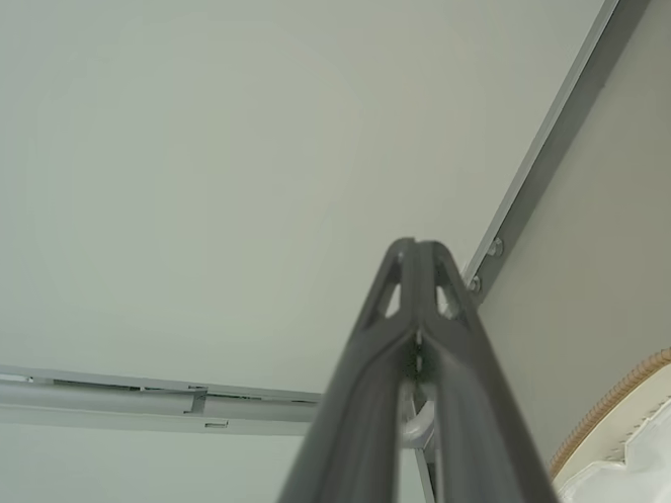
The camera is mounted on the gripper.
**What depth would a depth sensor at the camera report for pixel (590, 0) in metres?**
~0.607 metres

**Tell me how far into the scene pixel (211, 335) sits, measured from the camera. Give it in metres.**
~0.922 metres

**Is it more than 0.4 metres from the camera to pixel (43, 47)?**
yes

**Check whether the distance from the camera to pixel (240, 240) is below 0.4 metres.**
no

**Camera-to-pixel (309, 238) range in metres?**
~0.815 metres

**Can you measure pixel (590, 0) to pixel (565, 371) in metres?**
~0.521 metres

**Calculate the distance from pixel (309, 238) to pixel (211, 335). Give it in metres.**
~0.264 metres

**What's the camera's distance to pixel (565, 371) in metres?**
~0.700 metres

